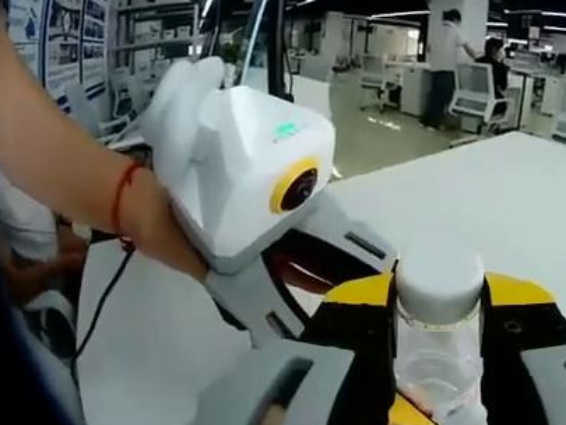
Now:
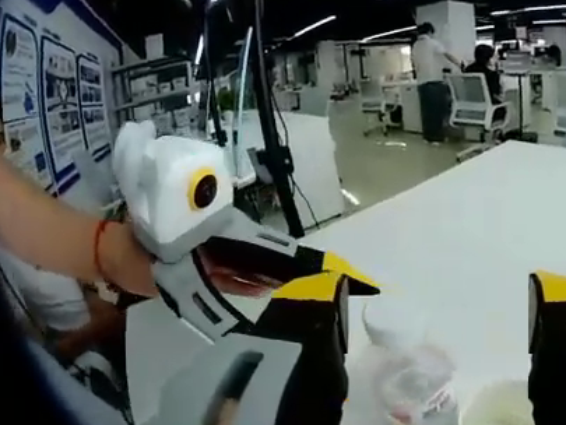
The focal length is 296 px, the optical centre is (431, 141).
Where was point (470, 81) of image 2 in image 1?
[477, 71]
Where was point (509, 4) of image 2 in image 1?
[523, 5]
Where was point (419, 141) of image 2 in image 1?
[414, 124]
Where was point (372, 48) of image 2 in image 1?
[380, 26]
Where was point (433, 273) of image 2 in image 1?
[435, 250]
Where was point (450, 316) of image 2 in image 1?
hidden
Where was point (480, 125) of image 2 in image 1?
[479, 116]
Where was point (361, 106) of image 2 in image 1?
[360, 81]
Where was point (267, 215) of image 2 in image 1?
hidden
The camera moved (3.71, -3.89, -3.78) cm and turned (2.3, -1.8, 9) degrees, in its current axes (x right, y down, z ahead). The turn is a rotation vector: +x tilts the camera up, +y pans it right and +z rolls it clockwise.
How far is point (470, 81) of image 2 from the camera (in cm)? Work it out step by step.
In image 1: (477, 71)
Lens distortion: small
Without the rotation = (477, 71) rotated by (-2.3, 1.8, -9) degrees = (476, 76)
Parallax in x = 476 − 470 = 6 px, too small to triangulate
Estimated depth ≈ 283.3 cm
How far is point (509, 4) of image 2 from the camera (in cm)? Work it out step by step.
In image 1: (523, 5)
Lens distortion: too large to triangulate
Estimated depth ≈ 524.6 cm
